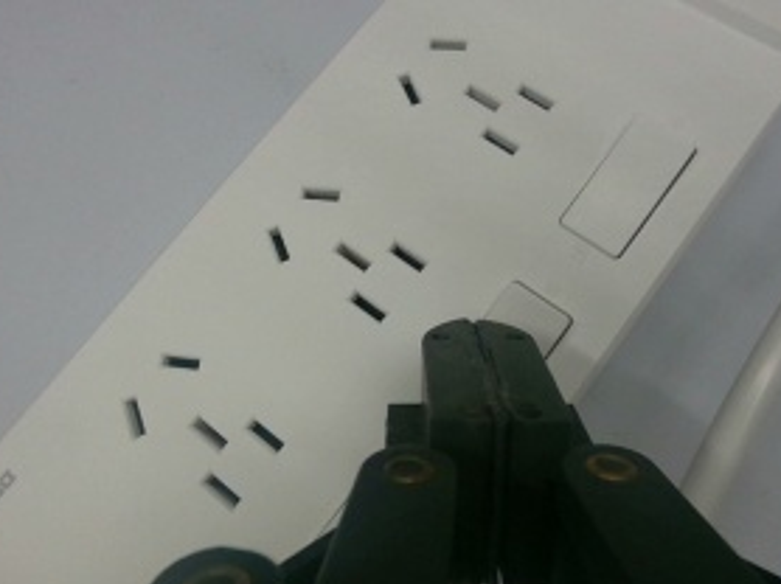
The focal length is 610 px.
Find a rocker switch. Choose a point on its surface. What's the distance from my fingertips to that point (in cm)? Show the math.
Where the fingertips would meet: at (465, 383), depth ≈ 11.2 cm
Rocker switch: at (535, 318), depth ≈ 11.4 cm
Forward = object depth - fingertip depth = 11.4 - 11.2 = 0.2 cm
Right of the fingertips ≈ 1.3 cm
Down from the fingertips ≈ -1.2 cm
Straight-line distance = sqrt(forward^2 + right^2 + down^2) = sqrt(0.2^2 + 1.3^2 + (-1.2)^2) = 1.8 cm
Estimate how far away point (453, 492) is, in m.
0.07
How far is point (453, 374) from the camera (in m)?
0.09
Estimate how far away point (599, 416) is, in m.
0.13
